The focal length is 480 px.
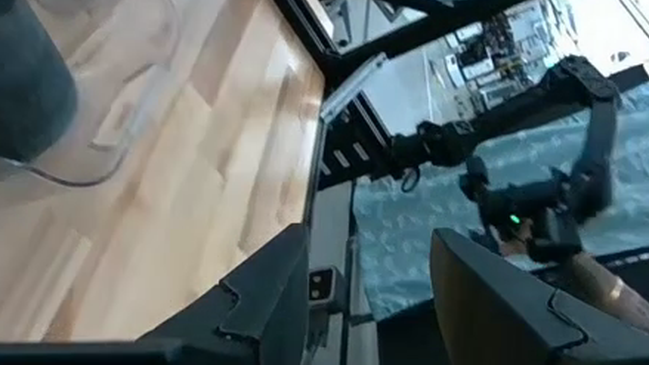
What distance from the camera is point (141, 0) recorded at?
45.4cm

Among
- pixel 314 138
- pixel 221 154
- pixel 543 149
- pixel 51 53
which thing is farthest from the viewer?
pixel 543 149

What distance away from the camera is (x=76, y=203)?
13.30 inches

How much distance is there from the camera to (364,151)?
1.046m

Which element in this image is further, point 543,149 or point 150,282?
point 543,149

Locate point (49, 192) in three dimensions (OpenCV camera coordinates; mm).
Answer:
(-183, 7, 323)

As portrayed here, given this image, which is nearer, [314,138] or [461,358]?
[461,358]

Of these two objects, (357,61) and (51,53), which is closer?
(51,53)

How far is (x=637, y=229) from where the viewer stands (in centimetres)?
234.0

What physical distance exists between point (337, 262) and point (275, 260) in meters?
2.761

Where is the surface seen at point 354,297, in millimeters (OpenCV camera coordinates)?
(175, 667, 2793)

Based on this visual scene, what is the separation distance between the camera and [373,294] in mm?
2758

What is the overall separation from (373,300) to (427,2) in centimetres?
215.9

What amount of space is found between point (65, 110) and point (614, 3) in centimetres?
519.1

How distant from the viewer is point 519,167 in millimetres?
2733

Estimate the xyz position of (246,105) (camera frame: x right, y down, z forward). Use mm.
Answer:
(-99, -98, 609)

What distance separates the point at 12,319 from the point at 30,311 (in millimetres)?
11

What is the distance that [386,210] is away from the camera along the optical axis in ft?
10.114

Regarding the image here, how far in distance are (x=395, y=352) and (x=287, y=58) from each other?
7.294 ft

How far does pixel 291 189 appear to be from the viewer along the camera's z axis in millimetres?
626

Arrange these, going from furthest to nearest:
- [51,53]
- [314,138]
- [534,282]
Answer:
1. [314,138]
2. [51,53]
3. [534,282]

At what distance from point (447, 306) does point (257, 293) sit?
0.133ft

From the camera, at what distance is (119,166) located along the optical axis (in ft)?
1.238
